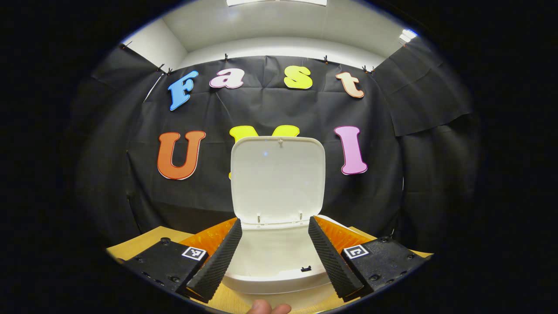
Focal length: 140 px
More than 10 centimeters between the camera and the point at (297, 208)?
yes
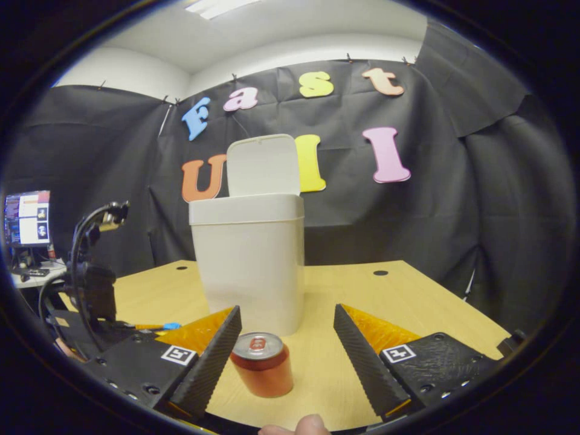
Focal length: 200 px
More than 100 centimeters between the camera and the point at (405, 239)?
no
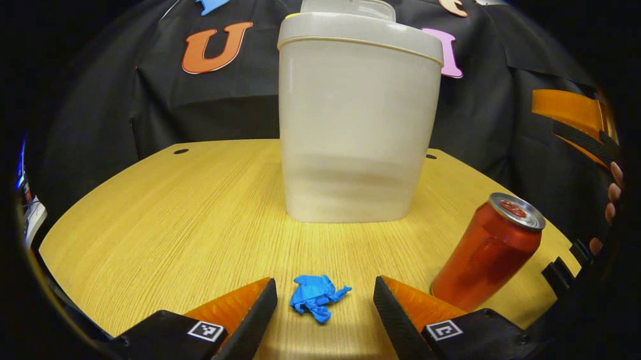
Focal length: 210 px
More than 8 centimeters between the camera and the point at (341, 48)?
yes
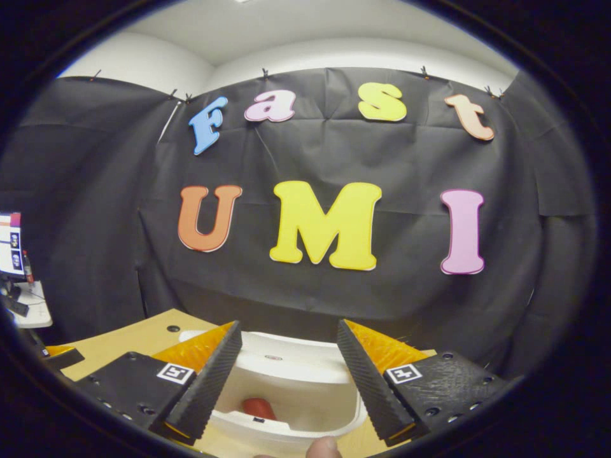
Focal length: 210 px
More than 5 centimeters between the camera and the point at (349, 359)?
yes
